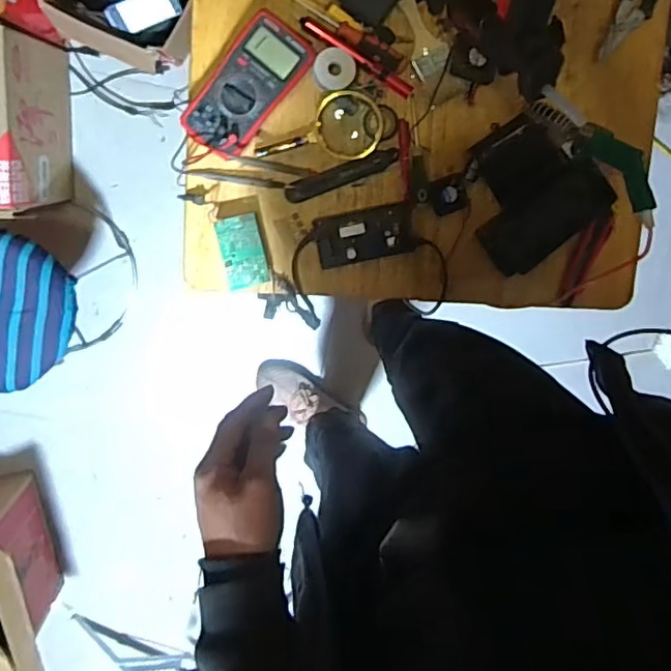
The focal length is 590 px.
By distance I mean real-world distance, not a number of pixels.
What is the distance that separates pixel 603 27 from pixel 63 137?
1.056 meters

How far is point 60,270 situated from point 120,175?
33.6 centimetres

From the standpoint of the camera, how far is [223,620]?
1.540ft

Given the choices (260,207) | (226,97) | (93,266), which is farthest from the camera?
(93,266)

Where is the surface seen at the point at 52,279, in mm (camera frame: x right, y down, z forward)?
(-486, -106, 1038)

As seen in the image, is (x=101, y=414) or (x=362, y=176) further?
(x=101, y=414)

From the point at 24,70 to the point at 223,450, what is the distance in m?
0.893

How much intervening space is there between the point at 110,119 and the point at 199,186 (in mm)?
616

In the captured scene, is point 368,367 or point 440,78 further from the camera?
point 368,367

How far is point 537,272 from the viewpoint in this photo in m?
0.821

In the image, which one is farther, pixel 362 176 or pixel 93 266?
pixel 93 266

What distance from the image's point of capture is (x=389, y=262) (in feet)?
2.705

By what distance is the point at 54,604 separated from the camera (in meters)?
1.528

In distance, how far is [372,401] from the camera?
4.793 ft

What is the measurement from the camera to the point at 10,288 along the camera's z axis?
3.436 feet

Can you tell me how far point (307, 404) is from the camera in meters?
1.371

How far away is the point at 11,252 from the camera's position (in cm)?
102.9

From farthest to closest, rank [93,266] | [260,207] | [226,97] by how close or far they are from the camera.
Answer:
[93,266] > [260,207] > [226,97]

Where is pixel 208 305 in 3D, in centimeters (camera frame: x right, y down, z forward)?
(-29.6, -8.1, 141.0)

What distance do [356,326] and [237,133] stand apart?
73.9 centimetres

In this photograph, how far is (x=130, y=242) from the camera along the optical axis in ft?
4.370

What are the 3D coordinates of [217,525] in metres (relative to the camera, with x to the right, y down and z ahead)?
(-0.086, 0.136, 0.477)

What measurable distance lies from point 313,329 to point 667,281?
34.27 inches
